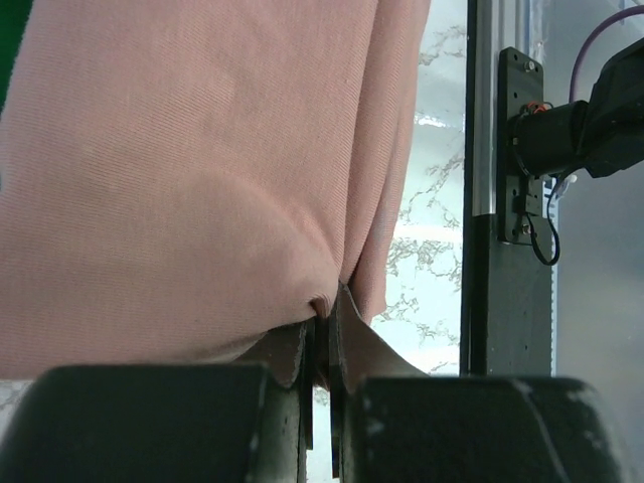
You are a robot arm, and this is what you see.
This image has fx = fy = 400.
- For the spot at pixel (364,97) and the spot at pixel (269,199), whose distance to the camera is larger?
(1) the spot at pixel (269,199)
(2) the spot at pixel (364,97)
- (2)
- If I'm looking through this camera, how far away is the spot at pixel (622,46)?
(1) 813mm
(2) 516mm
- (2)
- camera distance: the spot at pixel (42,438) less than the spot at pixel (581,145)?
(1) Yes
(2) No
- (1)
- The spot at pixel (473,232) is further than the spot at pixel (169,157) by how much?
(1) 164mm
(2) 295mm
- (2)
- If you measured straight from the spot at pixel (42,438) to the spot at pixel (269,199) with a ruler, what would you get?
(1) 50mm
(2) 83mm
- (2)
- Roughly how far is the spot at pixel (473,232) from the spot at pixel (581,145) in the actual scene?
(1) 323mm
(2) 118mm
(3) 195mm
(4) 72mm
- (2)
- Estimate how far the spot at pixel (364,97) lies from the spot at pixel (622,46) in the physical scene.
(1) 2397mm
(2) 575mm
(3) 1174mm
- (2)
